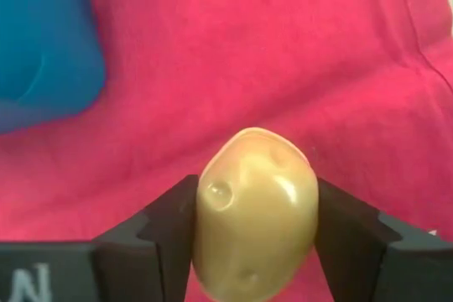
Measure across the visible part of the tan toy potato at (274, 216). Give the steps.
Actual span ≈ 3.7 cm
Edges: (197, 212), (316, 219)
Span in the image = √((316 - 197)² + (219 - 212)²) = 119 px
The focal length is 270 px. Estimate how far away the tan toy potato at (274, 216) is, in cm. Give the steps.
Distance from the camera = focal length × actual span / span in the image = 270 × 3.7 / 119 = 8.4 cm
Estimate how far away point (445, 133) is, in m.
0.110
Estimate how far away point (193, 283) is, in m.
0.120
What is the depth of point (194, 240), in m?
0.095
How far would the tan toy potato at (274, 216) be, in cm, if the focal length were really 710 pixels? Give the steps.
Distance from the camera = focal length × actual span / span in the image = 710 × 3.7 / 119 = 22.1 cm
